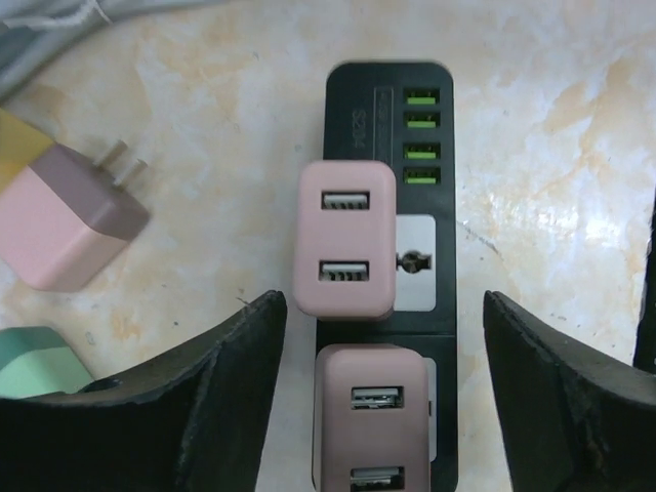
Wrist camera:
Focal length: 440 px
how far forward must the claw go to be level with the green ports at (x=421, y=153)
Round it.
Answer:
about 5 centimetres
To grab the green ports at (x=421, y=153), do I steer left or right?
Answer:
right
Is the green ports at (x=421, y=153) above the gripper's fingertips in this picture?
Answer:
yes
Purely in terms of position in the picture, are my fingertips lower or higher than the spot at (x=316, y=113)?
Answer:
lower
